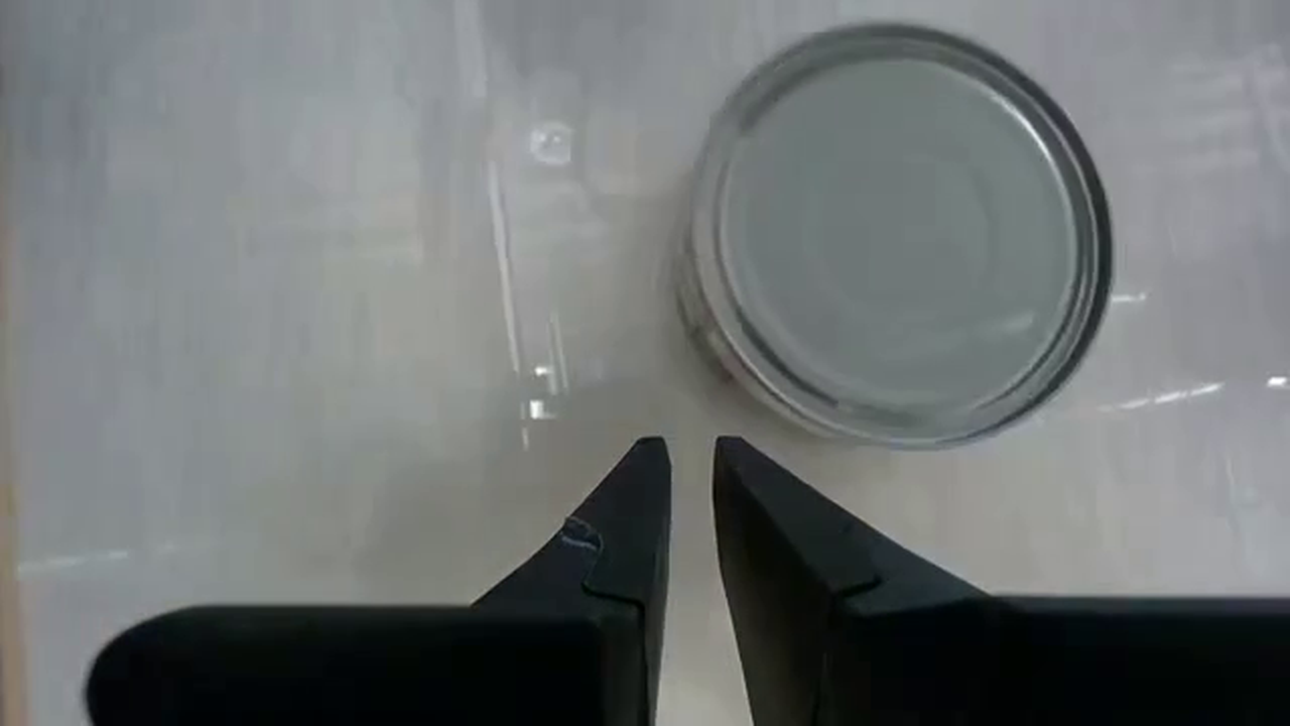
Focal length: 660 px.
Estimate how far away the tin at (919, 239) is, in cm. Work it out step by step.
Real span: about 7.7 cm
Endpoints: (691, 194), (1110, 278)
Apparent span = sqrt((1110 - 691)^2 + (278 - 194)^2) = 427 px
Depth = focal length * real span / apparent span = 660 * 7.7 / 427 = 11.9 cm
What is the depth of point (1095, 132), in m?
0.17
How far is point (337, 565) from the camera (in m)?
0.14
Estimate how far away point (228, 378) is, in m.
0.15
